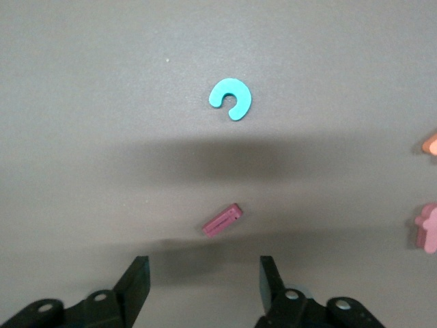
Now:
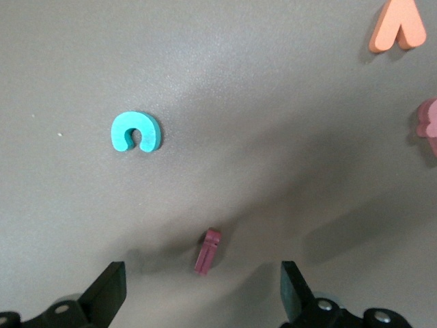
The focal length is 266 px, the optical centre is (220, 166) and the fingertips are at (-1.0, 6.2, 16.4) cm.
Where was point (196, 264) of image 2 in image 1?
[208, 225]
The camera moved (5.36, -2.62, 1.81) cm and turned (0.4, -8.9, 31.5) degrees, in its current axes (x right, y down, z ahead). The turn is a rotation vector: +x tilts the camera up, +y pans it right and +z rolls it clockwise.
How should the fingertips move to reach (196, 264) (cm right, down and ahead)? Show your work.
Same point in image 1: (208, 225)
Lens distortion: small
Corrected for the turn = (208, 225) rotated by (-0.4, 8.9, -31.5) degrees = (281, 214)
Shift in x = 281 - 196 = 85 px
Pixels from centre = 281 - 220 = 61 px
Depth = (focal length * move right - pixels from centre * move ahead) / shift = (266 * 5.36 - 61 * 1.81) / 85 = (1425.76 - 110.41) / 85 = 1315.35 / 85 = 15.5 cm
Right of the camera = (x - centre x) * depth / focal length = (196 - 220) * 15.5 / 266 = -1.4 cm
Down from the camera = (y - centre y) * depth / focal length = (264 - 166) * 15.5 / 266 = 5.7 cm
From the fingertips = (right, down, depth) - fingertips = (-1.4, 5.7, 15.5) - (-1.0, 6.2, 16.4) = (-0.4, -0.5, -0.9) cm
Between the fingers? yes
